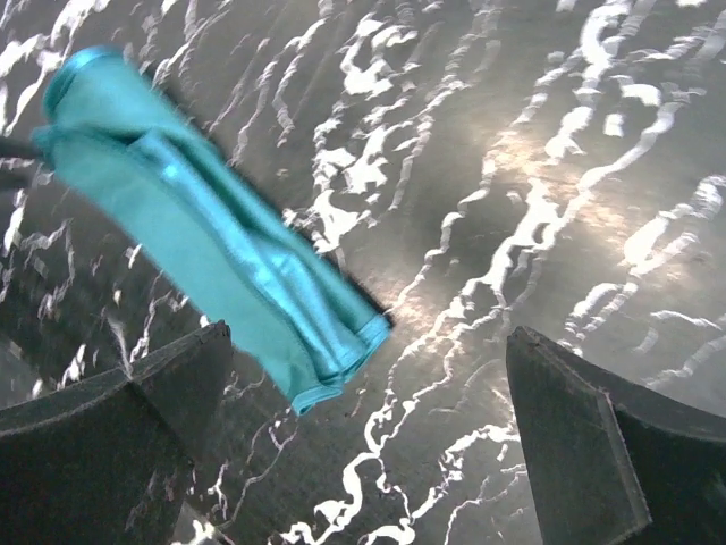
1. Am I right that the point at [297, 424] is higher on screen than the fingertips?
No.
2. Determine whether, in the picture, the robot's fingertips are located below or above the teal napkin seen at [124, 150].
The robot's fingertips appear below the teal napkin seen at [124, 150] in the picture.
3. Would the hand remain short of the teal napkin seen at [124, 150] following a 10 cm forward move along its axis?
yes
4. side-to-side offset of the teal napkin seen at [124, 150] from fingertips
Probably 15 cm to the left.
